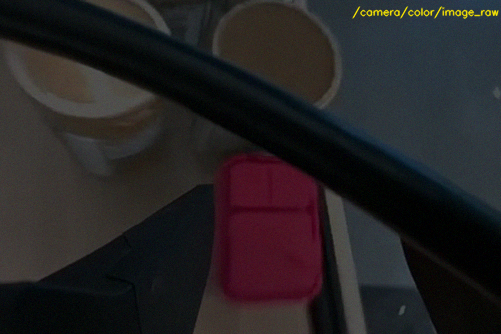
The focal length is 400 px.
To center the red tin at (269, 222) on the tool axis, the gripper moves 0.011 m to the left and 0.043 m down.
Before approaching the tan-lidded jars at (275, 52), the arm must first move 0.008 m to the left and 0.028 m up.
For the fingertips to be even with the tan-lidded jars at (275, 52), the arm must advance 0.077 m.
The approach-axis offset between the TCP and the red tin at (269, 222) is 0.056 m.
